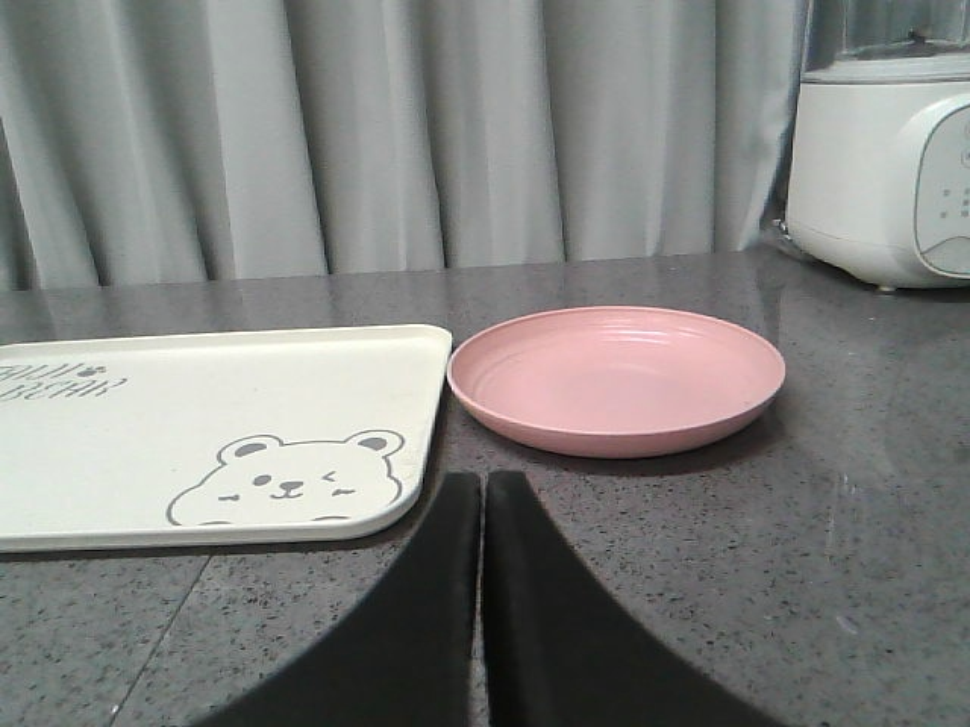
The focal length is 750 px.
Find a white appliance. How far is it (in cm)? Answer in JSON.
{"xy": [881, 147], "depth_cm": 57.5}
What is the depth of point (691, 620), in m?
0.284
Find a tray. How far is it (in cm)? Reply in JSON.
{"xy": [603, 379], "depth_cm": 48.3}
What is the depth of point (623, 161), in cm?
78.0
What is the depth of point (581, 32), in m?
0.740
